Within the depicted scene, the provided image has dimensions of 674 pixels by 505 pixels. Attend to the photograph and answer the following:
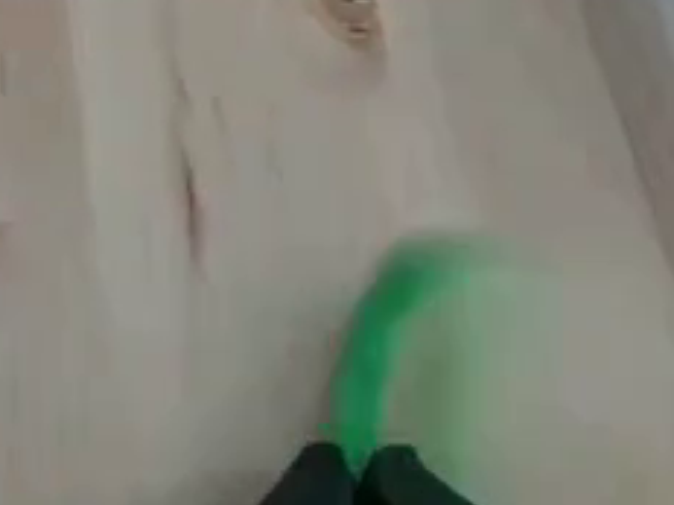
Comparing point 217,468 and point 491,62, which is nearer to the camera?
point 217,468

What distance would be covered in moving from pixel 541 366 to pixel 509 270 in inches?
0.54

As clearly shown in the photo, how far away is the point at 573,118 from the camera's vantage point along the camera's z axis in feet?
0.457

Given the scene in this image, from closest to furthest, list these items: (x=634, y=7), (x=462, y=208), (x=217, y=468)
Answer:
(x=217, y=468)
(x=462, y=208)
(x=634, y=7)

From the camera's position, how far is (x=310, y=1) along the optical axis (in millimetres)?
140

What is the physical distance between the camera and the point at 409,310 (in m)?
0.122

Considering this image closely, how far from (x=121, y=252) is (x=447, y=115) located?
1.95 inches

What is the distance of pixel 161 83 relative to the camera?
0.130m

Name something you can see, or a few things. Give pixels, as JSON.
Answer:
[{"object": "thin green rubber band", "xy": [386, 345]}]

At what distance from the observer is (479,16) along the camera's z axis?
0.144 metres

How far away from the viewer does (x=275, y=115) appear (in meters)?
0.131

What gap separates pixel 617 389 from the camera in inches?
4.81

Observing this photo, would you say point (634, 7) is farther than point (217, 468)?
Yes

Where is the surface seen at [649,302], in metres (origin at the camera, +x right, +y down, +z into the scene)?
(0.041, 0.007, 0.128)

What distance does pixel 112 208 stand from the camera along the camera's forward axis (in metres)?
0.121

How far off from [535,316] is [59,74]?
0.071 metres

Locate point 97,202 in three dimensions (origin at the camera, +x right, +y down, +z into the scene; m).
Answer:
(-0.031, -0.006, 0.121)

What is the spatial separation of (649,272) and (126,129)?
0.238 ft
